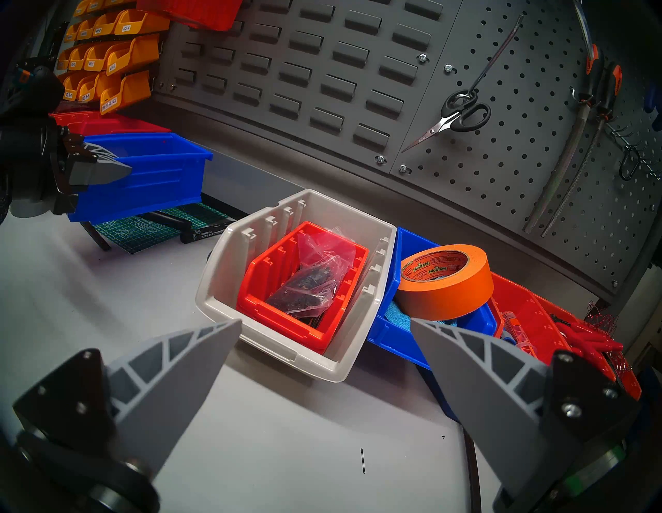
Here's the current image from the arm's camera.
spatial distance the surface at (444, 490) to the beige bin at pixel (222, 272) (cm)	31.3
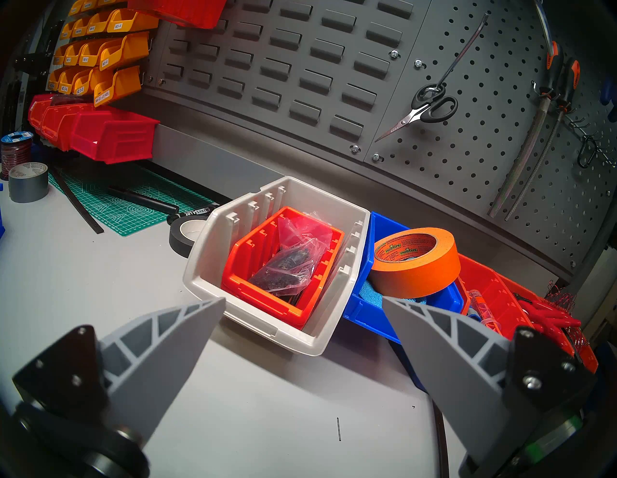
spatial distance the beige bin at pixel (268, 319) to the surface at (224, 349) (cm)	9.1
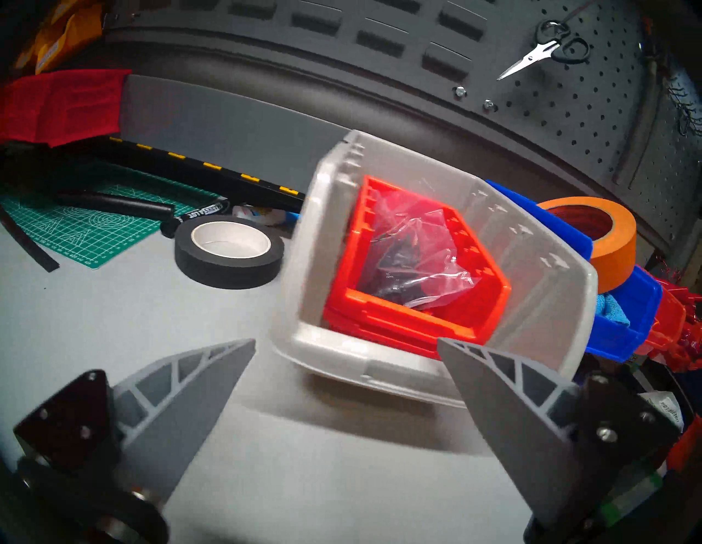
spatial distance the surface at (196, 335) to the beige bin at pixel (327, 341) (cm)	12.2
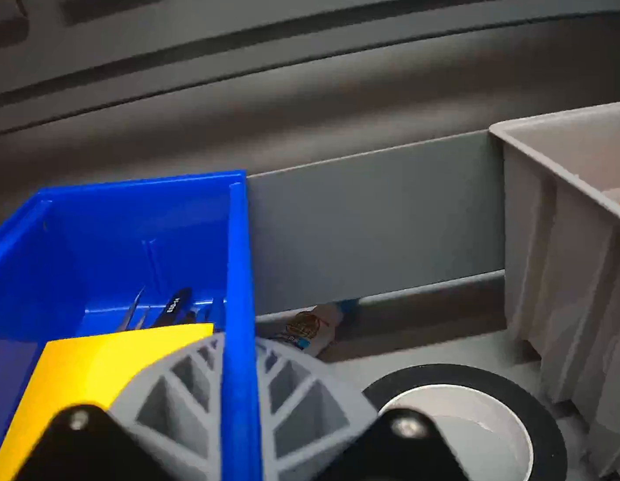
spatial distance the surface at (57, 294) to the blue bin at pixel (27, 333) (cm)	3.3
